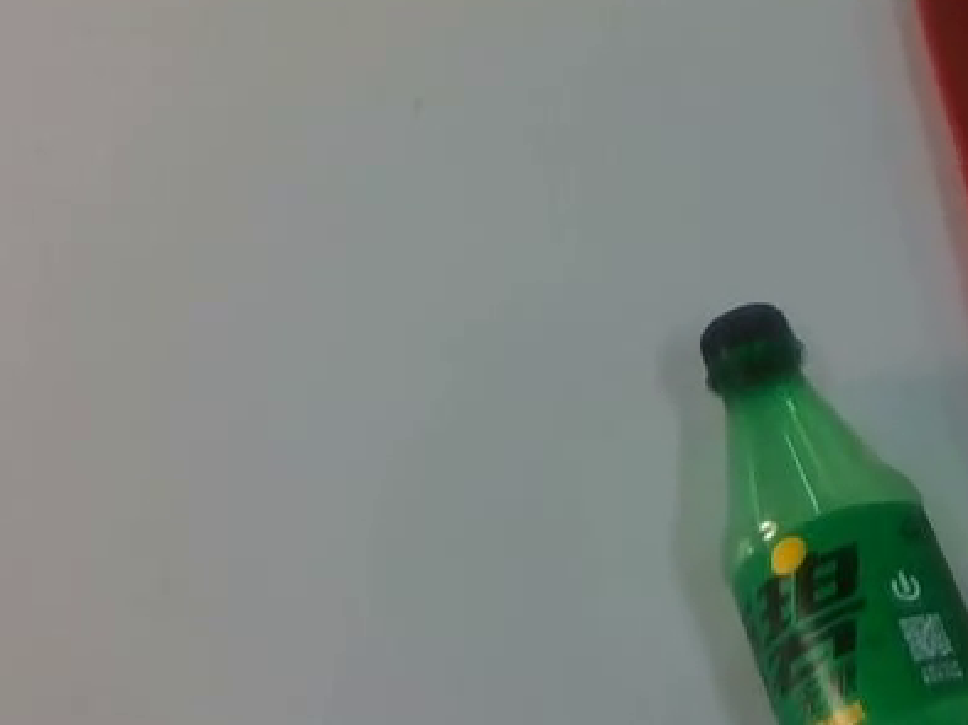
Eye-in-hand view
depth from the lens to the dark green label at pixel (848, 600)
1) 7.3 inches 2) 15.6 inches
2)
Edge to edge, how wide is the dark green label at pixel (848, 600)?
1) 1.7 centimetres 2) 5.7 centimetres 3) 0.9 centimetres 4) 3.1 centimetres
2)
